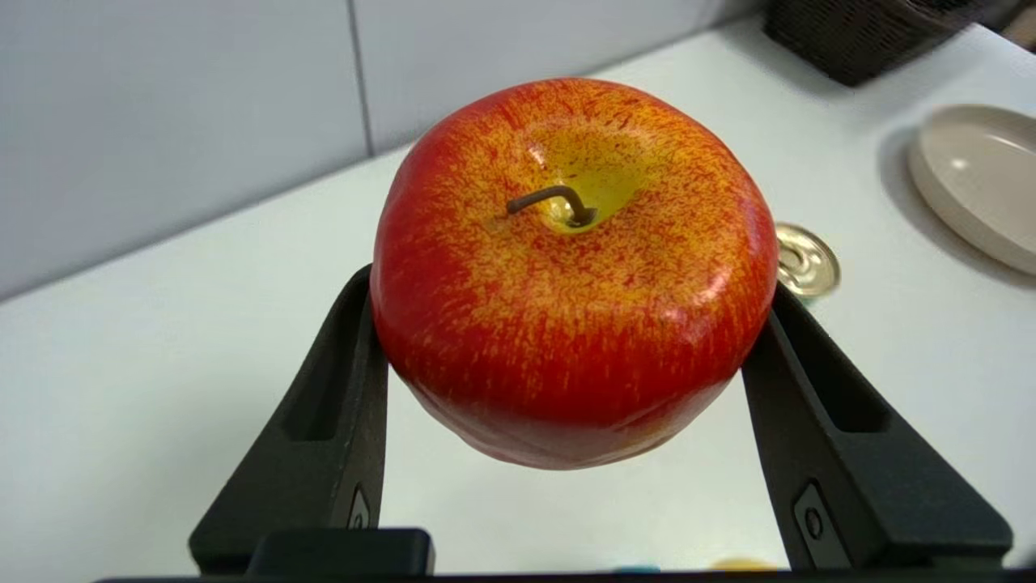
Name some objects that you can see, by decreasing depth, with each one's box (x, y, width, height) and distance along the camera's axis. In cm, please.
1. dark brown woven basket: [765, 0, 222, 86], 53.6 cm
2. beige plate: [908, 105, 128, 169], 51.5 cm
3. metal can: [775, 223, 65, 77], 38.1 cm

